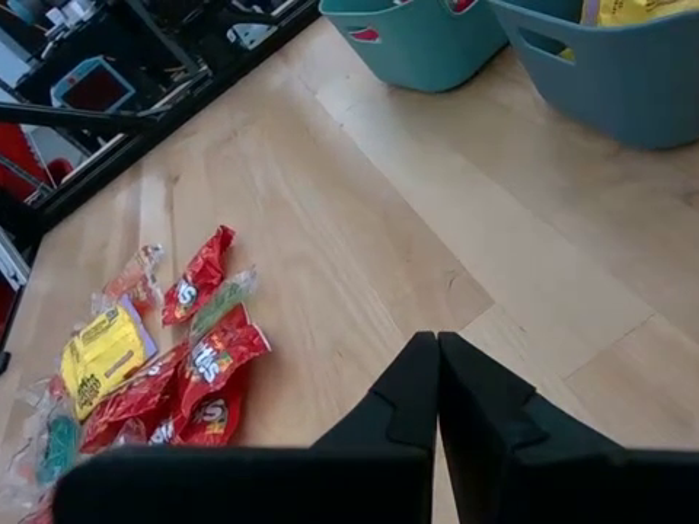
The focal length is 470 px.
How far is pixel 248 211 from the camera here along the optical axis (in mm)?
420

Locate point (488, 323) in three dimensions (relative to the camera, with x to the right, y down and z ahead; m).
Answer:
(0.067, 0.030, 0.219)

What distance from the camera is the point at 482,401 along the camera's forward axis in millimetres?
69

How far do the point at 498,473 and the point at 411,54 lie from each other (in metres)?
0.336

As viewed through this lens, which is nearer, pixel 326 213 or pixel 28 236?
pixel 326 213

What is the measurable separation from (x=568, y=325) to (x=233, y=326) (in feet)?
0.678

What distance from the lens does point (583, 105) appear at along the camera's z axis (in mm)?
235

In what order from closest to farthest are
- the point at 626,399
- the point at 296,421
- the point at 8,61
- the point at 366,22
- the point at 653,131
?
the point at 626,399, the point at 653,131, the point at 296,421, the point at 366,22, the point at 8,61

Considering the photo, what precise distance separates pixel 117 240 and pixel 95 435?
11.34 inches

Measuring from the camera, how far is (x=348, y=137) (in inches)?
15.95

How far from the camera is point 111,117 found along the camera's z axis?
0.669 meters

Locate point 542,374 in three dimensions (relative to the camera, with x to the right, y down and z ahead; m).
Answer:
(0.081, 0.047, 0.190)

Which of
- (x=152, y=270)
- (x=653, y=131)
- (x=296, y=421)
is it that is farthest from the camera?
(x=152, y=270)

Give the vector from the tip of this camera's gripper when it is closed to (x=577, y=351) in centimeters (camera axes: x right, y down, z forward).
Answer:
(7.4, 1.8, 8.0)

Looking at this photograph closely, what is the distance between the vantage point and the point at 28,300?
23.01 inches

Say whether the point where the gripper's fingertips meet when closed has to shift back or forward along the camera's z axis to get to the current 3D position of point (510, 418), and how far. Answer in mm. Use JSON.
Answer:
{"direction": "back", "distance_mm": 44}

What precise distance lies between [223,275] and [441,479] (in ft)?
0.804

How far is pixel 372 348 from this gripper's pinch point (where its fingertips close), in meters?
0.146

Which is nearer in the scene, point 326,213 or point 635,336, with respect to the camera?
point 635,336

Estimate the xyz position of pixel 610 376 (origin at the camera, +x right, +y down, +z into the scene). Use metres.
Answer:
(0.102, 0.045, 0.174)

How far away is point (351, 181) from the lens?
36.2 cm

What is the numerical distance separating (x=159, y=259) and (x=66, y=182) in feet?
1.288

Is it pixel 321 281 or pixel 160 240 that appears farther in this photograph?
pixel 160 240

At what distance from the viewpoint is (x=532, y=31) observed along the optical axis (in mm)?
226

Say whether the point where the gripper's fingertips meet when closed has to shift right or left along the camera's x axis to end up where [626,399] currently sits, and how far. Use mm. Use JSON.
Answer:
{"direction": "right", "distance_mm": 83}

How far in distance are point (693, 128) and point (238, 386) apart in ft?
0.893

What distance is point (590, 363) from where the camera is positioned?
0.182 m
